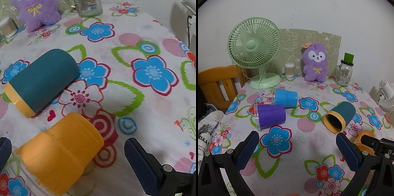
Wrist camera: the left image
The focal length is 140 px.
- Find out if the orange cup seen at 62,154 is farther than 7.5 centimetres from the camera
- Yes.
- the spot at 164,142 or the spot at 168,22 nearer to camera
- The spot at 164,142 is nearer.
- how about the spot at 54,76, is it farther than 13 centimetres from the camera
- Yes.
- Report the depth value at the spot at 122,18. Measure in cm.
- 32.2 centimetres.
